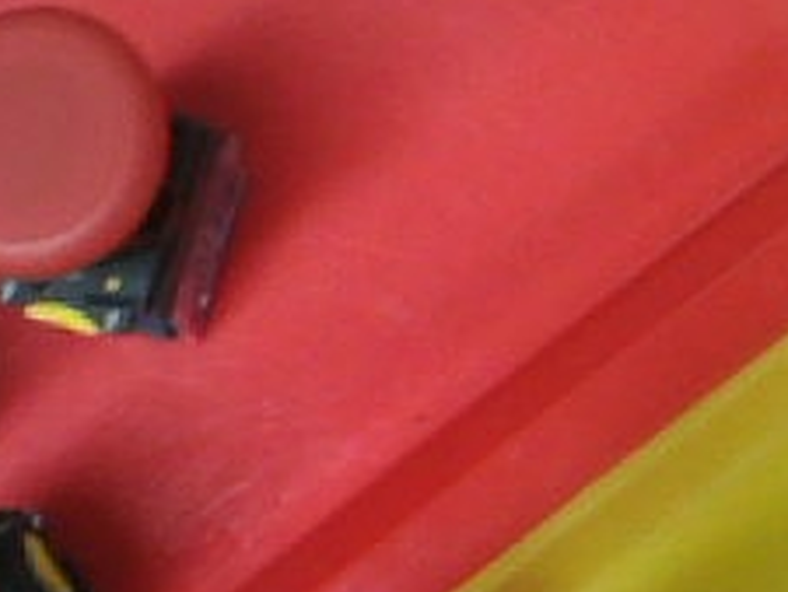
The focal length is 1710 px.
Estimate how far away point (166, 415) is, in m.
0.29
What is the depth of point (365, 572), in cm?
26.2
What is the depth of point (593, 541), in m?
0.28
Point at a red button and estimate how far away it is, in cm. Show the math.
Pixel: (40, 117)
Edges: (40, 8), (40, 274)
Size in the image = 274 - 8 = 266 px
Actual size ≈ 3.6 cm
Depth = focal length × actual size / size in the image = 1710 × 3.6 / 266 = 23.1 cm
